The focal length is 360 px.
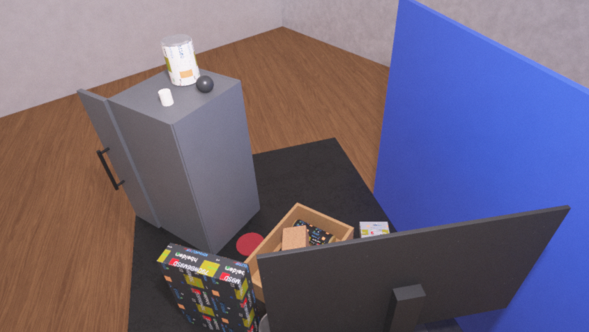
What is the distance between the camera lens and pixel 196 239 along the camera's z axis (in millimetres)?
1084

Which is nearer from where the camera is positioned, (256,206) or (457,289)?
(457,289)

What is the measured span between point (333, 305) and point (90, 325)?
152.3cm

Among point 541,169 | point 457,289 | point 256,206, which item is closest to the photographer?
point 457,289

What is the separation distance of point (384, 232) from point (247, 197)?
43.8 cm

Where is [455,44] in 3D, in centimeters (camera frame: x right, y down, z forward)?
(45.8, -34.6, 102.7)

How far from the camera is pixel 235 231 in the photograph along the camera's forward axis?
114.9 cm

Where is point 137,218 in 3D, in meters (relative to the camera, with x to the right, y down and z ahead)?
(-0.532, 0.179, 1.228)

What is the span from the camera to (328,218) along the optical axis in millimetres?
1089

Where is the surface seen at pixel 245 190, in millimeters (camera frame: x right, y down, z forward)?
(-153, 75, 1117)

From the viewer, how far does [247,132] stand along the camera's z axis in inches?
40.62

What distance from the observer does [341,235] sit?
109.6cm

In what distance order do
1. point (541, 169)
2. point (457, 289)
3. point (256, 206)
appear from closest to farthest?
1. point (457, 289)
2. point (541, 169)
3. point (256, 206)

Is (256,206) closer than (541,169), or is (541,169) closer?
(541,169)

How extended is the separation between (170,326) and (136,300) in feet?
0.44

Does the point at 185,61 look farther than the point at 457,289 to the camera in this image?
Yes

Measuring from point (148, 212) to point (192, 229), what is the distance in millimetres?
199

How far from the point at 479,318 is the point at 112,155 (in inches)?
49.85

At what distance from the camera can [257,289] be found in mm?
940

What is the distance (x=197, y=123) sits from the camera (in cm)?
85.2

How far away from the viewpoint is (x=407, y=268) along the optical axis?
0.64 m

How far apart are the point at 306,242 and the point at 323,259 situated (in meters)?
0.43

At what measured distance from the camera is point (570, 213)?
0.79 meters
